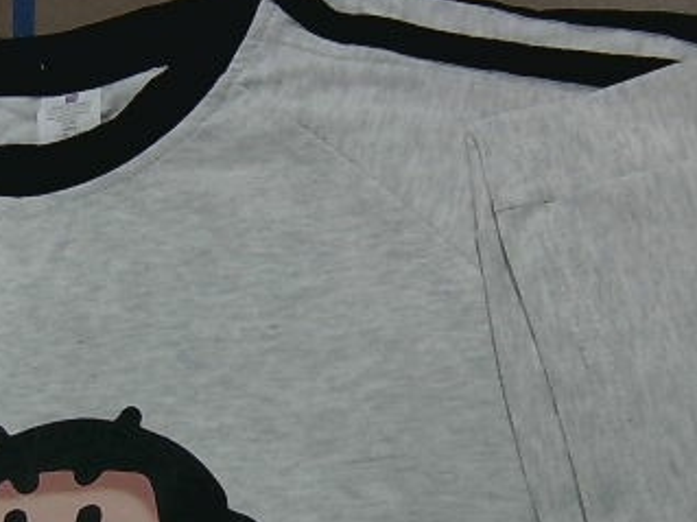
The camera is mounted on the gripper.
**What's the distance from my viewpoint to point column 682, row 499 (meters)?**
Depth: 0.293 m.

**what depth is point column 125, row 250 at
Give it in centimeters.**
Roughly 36.8 cm from the viewpoint.

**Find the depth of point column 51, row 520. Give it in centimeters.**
The depth is 33.5 cm.

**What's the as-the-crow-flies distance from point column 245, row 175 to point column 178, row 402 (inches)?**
Estimated: 3.4 in.

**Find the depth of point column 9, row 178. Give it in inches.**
The camera is 15.3 in from point column 9, row 178.

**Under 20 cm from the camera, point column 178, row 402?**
nope

